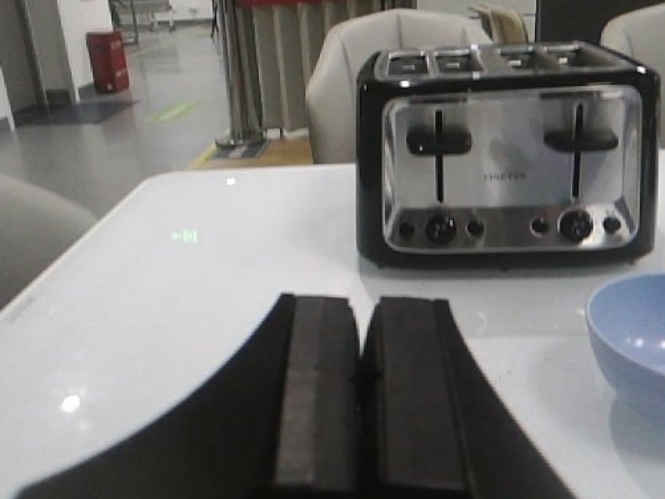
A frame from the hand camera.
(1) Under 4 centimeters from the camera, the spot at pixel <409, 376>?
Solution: nope
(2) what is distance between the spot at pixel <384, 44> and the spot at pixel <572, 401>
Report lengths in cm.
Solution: 121.0 centimeters
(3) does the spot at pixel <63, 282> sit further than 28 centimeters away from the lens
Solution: yep
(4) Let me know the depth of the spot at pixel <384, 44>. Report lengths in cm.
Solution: It's roughly 148.1 centimeters from the lens.
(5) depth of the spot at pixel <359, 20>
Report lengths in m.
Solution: Somewhere near 1.497 meters.
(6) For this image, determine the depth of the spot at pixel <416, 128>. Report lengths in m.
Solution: 0.536 meters.
